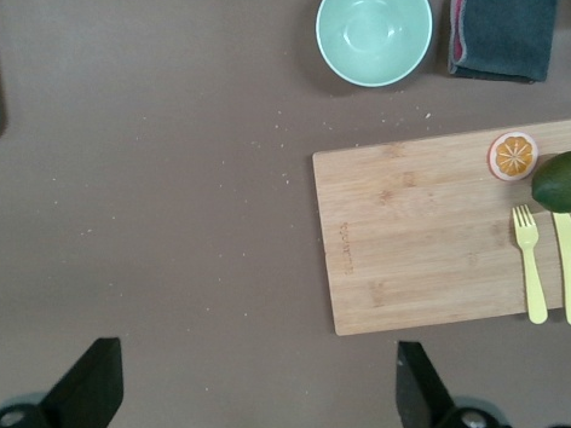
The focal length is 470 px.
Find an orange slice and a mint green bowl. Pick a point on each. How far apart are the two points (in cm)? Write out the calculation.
Orange slice: at (513, 155), depth ≈ 54.1 cm
Mint green bowl: at (373, 22), depth ≈ 51.6 cm
Offset across the image ≈ 22.2 cm
Depth offset = 54.1 - 51.6 = 2.5 cm
Straight-line distance = sqrt(offset across the image^2 + depth offset^2) = sqrt(22.2^2 + 2.5^2) = 22.3 cm
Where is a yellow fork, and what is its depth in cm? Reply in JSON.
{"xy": [526, 231], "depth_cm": 55.4}
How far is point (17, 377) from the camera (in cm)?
62.9
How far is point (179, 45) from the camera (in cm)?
53.8
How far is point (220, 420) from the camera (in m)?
0.638
